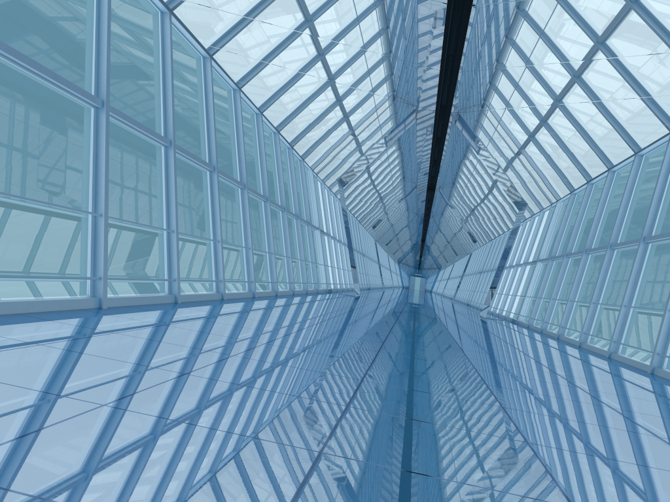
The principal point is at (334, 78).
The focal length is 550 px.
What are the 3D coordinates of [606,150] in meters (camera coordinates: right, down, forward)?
(6.29, 1.67, 12.85)

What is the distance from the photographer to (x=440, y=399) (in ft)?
12.7

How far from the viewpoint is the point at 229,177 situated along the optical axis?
11293 mm

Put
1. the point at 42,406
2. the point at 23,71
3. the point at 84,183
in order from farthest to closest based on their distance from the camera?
the point at 23,71
the point at 84,183
the point at 42,406

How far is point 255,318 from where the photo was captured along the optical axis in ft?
23.9

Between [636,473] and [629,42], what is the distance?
17.4 ft

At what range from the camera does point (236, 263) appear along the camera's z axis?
85.7ft

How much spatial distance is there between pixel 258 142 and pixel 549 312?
31.9 ft

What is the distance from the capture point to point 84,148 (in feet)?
125

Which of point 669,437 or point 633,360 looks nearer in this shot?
point 669,437

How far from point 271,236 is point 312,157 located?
18.2ft

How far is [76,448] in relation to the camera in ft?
6.43

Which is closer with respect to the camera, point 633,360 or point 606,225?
point 633,360

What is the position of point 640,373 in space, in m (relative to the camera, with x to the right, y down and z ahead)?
(4.48, 4.32, 8.11)

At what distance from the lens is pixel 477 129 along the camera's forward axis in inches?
415

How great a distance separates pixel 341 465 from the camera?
87.4 inches

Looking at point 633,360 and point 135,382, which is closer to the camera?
point 135,382

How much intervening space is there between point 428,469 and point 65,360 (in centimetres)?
219

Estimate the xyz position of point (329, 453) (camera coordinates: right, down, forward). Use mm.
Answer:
(-23, 1583, 2334)

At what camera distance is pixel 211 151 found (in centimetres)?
1057

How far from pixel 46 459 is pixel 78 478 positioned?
19cm

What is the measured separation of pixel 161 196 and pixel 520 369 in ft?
93.1

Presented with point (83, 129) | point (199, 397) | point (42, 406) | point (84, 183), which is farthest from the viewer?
point (83, 129)
